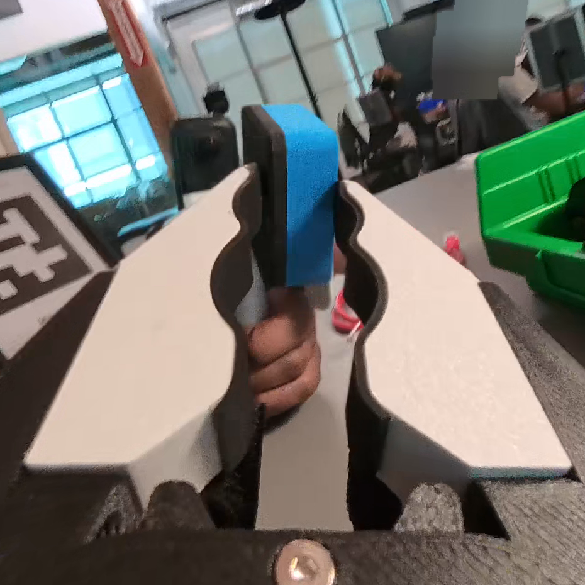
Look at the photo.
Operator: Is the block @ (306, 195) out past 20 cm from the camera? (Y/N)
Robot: N
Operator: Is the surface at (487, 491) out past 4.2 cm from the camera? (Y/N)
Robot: Y
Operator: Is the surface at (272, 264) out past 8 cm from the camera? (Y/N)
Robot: Y
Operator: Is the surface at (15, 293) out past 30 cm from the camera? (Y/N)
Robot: Y
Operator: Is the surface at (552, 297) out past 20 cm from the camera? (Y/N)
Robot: Y
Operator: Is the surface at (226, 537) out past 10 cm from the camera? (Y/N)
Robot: N
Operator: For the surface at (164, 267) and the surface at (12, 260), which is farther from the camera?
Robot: the surface at (12, 260)
